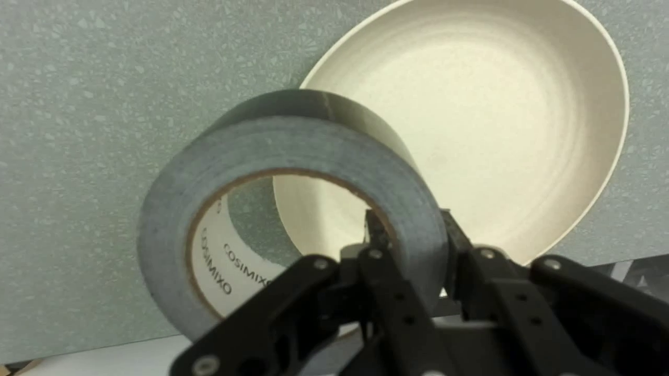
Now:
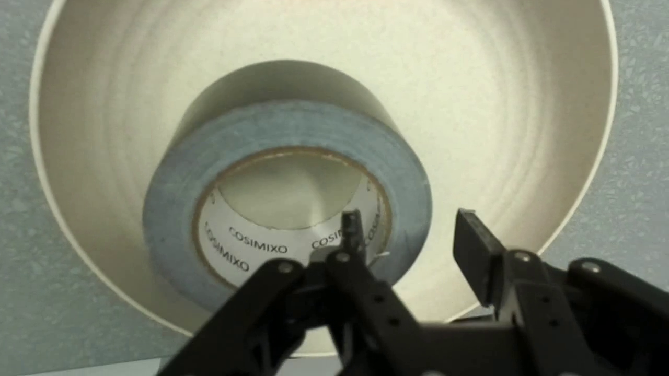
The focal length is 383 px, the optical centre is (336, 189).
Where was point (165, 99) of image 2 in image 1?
hidden
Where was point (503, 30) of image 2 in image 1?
[549, 69]
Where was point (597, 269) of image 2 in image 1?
on the gripper
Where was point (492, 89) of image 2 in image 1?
[543, 105]
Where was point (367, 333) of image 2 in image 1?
on the gripper
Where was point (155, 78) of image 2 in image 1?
hidden
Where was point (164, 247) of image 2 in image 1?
moved
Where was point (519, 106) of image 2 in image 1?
[562, 115]
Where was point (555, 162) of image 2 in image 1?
[589, 152]
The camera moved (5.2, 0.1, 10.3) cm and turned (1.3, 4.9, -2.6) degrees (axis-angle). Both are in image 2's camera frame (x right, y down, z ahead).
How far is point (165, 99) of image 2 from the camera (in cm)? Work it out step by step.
Same point in image 1: hidden, so can't triangulate
Depth by eye ~ 17.4 cm
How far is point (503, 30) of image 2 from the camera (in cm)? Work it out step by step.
Same point in image 1: (549, 69)
Lens distortion: small
With the camera's turn undone = (549, 69) rotated by (-1.3, -4.9, 2.6) degrees = (511, 92)
Disparity in y = 92 - 30 = 62 px
Pixels from centre = 92 - 189 = -97 px
Depth = (focal length * move down - pixels from centre * move ahead) / disparity = (383 * 0.1 - (-97) * 10.3) / 62 = (38.3 - (-999.1)) / 62 = 1037.4 / 62 = 16.7 cm
